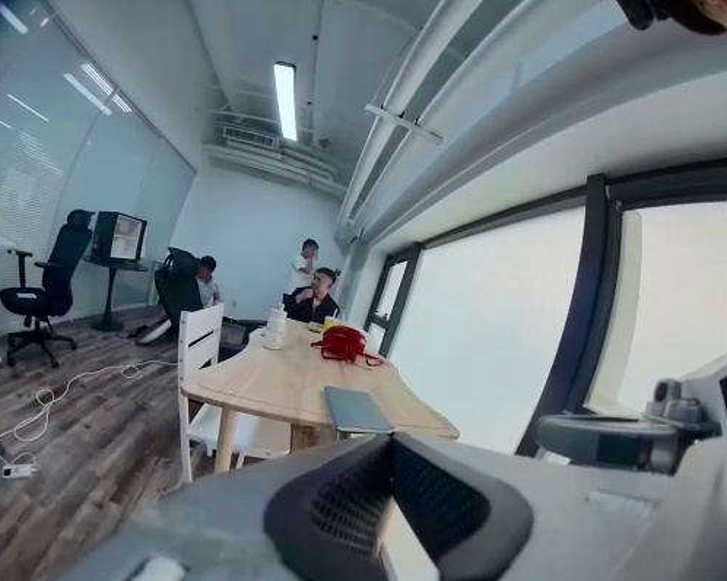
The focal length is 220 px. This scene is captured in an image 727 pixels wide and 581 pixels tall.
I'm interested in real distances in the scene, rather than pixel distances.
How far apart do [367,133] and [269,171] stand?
1734 mm

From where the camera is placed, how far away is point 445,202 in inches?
48.89

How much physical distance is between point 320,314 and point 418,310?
2.776ft

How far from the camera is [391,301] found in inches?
98.34

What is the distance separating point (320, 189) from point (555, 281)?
369.1 centimetres

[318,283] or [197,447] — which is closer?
[197,447]

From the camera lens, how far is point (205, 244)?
3.355 meters

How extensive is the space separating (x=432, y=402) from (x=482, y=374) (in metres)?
0.434

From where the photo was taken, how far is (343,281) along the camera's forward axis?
3461 mm

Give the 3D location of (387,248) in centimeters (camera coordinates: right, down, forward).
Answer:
(29.2, -51.6, 270.4)

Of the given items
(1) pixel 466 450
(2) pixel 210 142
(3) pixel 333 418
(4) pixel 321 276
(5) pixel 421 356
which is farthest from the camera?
(2) pixel 210 142

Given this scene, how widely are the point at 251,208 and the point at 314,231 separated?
1.146 meters

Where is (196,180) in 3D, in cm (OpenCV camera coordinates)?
(-291.3, -198.8, 327.4)

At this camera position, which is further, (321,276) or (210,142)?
(210,142)

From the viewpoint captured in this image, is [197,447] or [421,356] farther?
[421,356]

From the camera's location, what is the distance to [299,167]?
329.5cm

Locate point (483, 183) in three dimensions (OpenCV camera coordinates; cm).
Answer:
(56.7, -53.7, 94.4)

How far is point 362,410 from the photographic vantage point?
545 millimetres

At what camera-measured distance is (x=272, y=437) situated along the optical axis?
72.2 cm

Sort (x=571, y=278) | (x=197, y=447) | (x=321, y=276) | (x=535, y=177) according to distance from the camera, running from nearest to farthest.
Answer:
(x=571, y=278) → (x=535, y=177) → (x=197, y=447) → (x=321, y=276)

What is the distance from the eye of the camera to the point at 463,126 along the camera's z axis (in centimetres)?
90.7

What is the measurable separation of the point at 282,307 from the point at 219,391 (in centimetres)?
49.1

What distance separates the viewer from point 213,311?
2.744 feet
